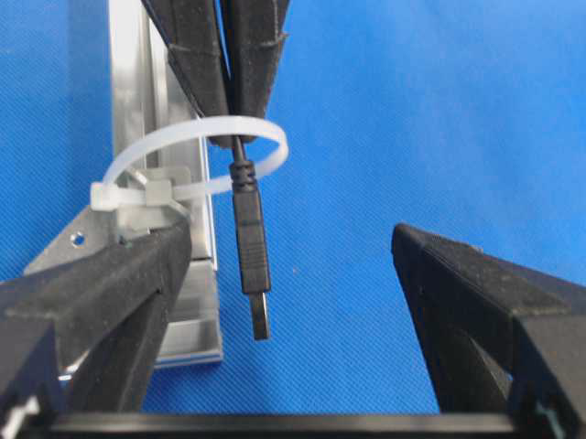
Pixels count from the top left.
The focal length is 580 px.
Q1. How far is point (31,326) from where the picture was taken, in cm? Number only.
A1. 7.9

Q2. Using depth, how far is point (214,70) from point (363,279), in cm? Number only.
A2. 10.3

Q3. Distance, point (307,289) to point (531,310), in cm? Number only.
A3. 12.4

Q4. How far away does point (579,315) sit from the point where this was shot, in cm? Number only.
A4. 8.4

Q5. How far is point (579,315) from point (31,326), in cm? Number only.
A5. 7.7

